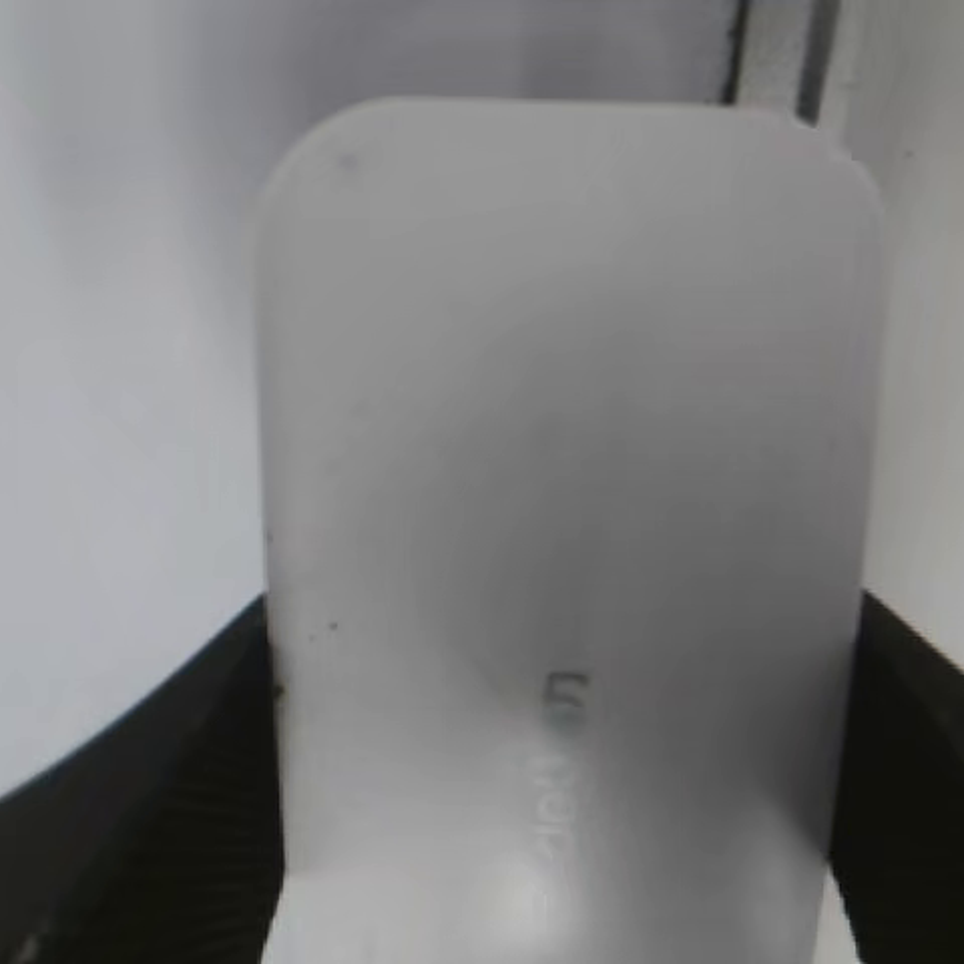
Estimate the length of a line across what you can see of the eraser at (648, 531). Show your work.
Physical size ≈ 5.9 cm
Opposite edges: (266, 531), (864, 531)
Size in the image = 864 - 266 = 598 px
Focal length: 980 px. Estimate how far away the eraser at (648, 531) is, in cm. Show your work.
Distance = focal length × physical size / size in the image = 980 × 5.9 / 598 = 9.7 cm
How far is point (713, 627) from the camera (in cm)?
9.7
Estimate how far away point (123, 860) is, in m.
0.068
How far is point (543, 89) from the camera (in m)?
0.149
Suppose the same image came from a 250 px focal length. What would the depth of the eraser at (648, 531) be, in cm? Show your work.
Distance = focal length × physical size / size in the image = 250 × 5.9 / 598 = 2.5 cm
